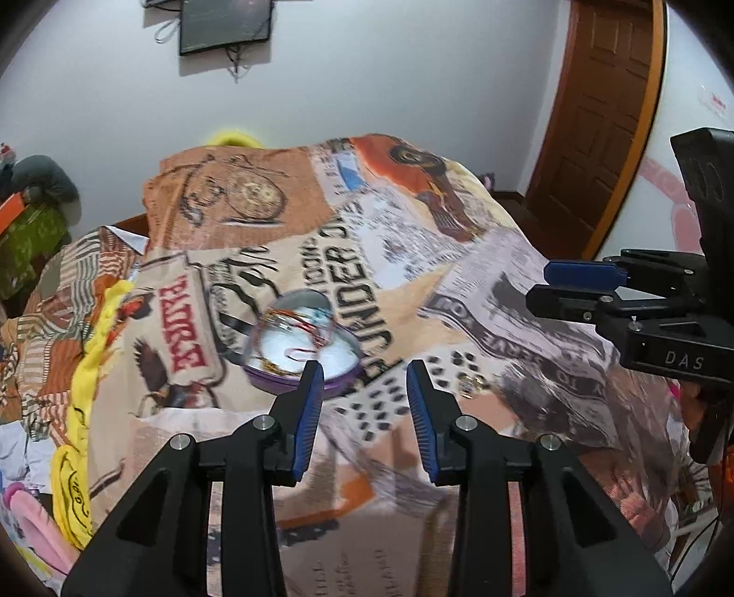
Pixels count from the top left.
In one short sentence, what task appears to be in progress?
The grippers appear to be moving small items into or out of a bowl.
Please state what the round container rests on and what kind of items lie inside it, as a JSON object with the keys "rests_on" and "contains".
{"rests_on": "printed fabric", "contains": "thin, colourful string-like items"}
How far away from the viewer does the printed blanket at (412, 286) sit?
31.6 centimetres
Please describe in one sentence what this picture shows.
Black gripper jaws reach over a surface covered in printed fabric, where a bowl holds thin, colourful items, with a second gripper at the right and a brown door in the background.
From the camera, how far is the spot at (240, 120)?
103.9 centimetres
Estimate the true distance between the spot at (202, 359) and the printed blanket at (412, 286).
23.2 centimetres
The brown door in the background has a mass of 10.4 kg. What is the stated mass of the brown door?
10.4 kg
